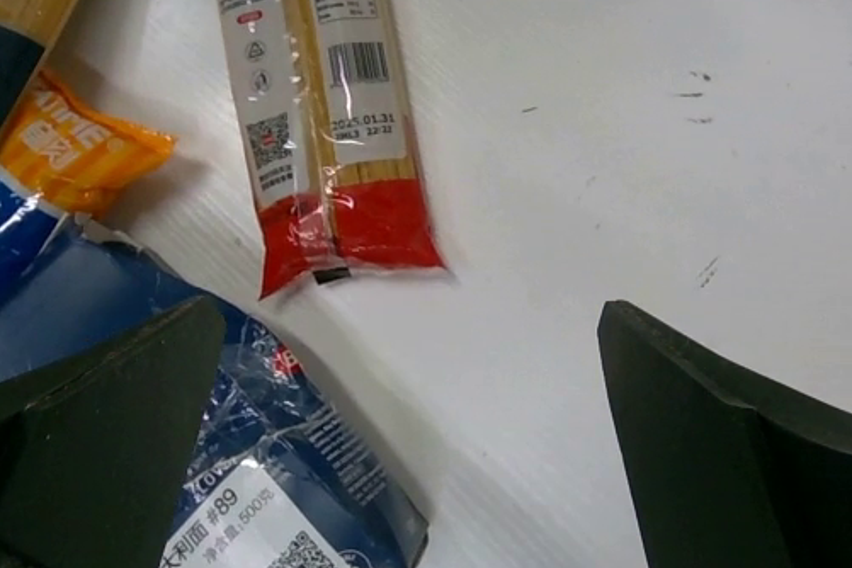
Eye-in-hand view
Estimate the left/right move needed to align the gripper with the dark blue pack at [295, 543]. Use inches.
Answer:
Something like 1.8 inches left.
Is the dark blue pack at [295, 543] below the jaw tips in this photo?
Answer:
Yes.
